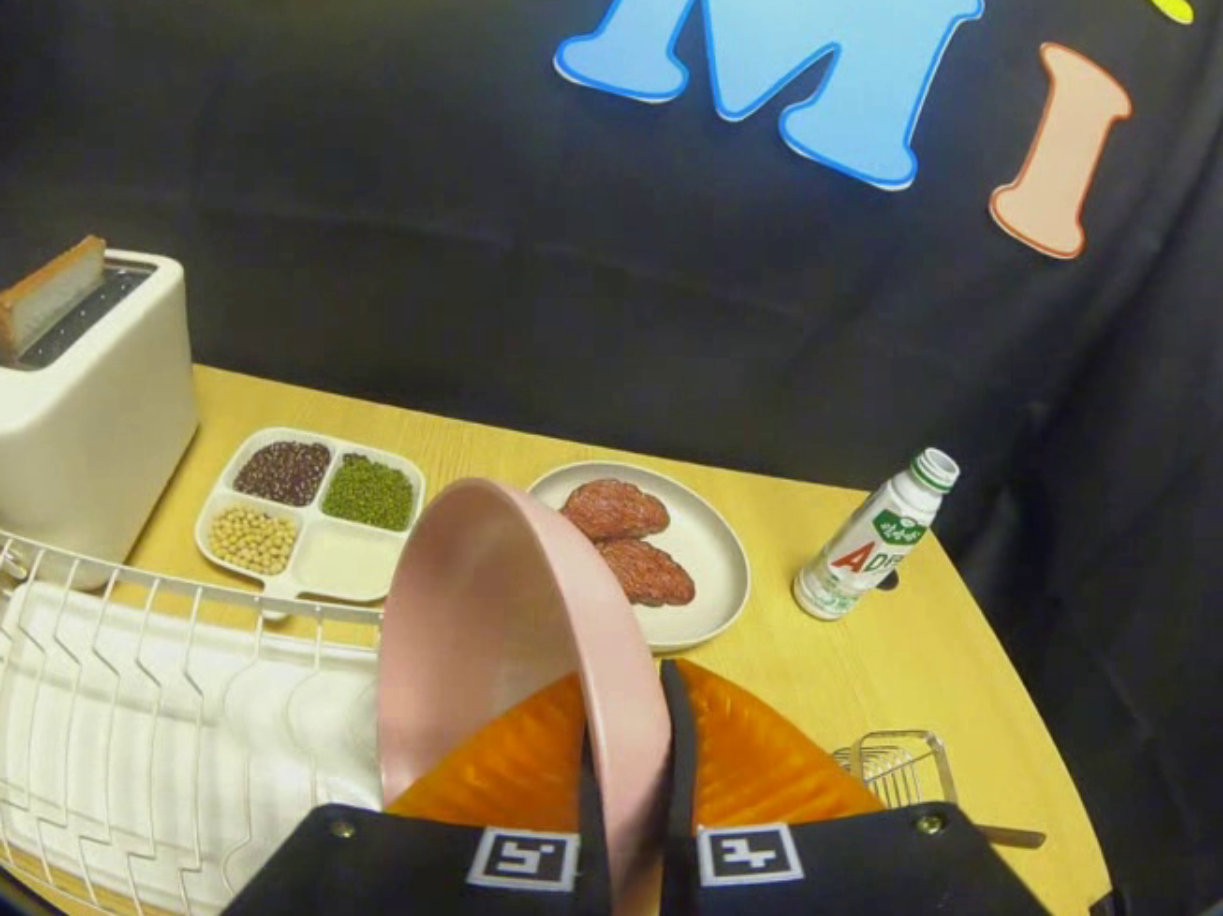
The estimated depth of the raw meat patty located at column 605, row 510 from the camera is 0.509 metres.
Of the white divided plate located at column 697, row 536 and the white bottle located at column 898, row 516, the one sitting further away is the white divided plate.
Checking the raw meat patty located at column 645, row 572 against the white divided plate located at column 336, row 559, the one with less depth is the white divided plate.
